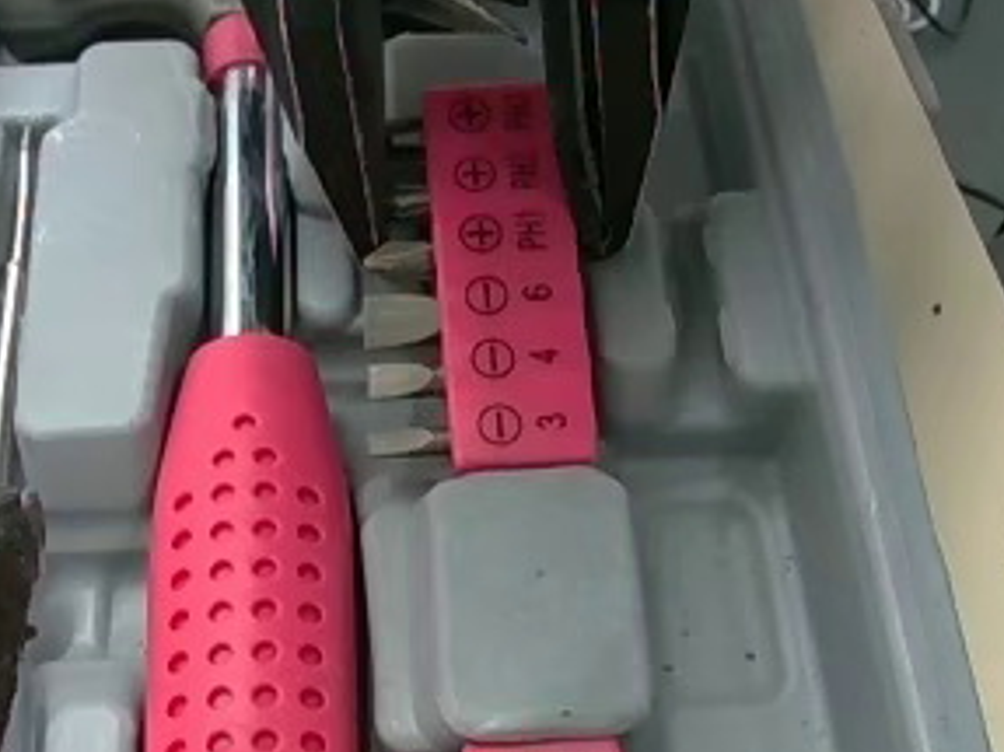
Would you mind estimating how wide the bit strip at pixel x=502, y=267 is? Reply in plain English.
Looks like 17mm.
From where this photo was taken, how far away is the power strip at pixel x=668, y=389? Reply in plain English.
I'd need a view that shows the power strip, and this one doesn't.
